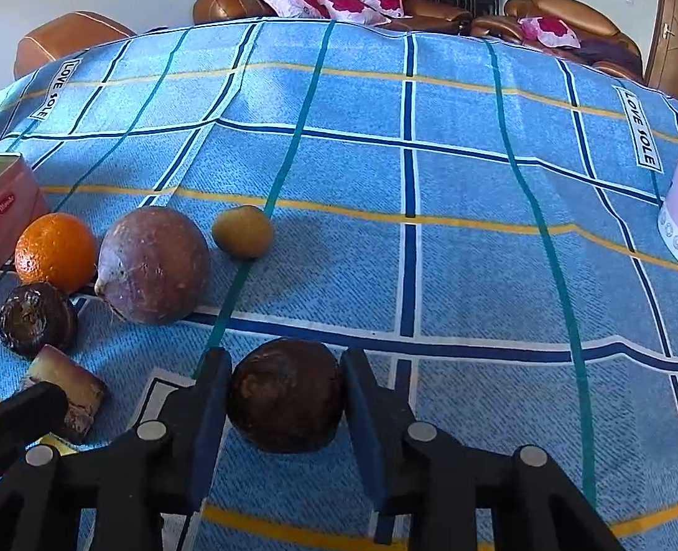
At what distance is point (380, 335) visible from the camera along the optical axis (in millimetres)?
155

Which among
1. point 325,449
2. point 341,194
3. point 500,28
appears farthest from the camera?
point 500,28

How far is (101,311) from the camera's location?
0.15 metres

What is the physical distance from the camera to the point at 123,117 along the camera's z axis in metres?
0.29

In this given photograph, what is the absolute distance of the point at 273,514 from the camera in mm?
106

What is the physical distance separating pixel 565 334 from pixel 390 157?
0.507 feet

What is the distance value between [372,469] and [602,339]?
0.13 m

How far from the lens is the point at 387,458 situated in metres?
0.08

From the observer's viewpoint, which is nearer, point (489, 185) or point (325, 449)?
point (325, 449)

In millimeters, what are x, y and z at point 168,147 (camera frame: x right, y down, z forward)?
(-124, -95, 252)

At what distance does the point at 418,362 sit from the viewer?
0.15 meters

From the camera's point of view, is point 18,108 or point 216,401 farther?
point 18,108

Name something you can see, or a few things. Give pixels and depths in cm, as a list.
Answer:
- dark round fruit (286, 402): 9.9 cm

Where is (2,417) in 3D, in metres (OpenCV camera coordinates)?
(-0.091, 0.042, 0.070)

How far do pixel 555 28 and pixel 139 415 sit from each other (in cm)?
349.8

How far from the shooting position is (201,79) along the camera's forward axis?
0.987 ft

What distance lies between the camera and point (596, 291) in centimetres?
16.5

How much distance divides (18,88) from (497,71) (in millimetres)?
572
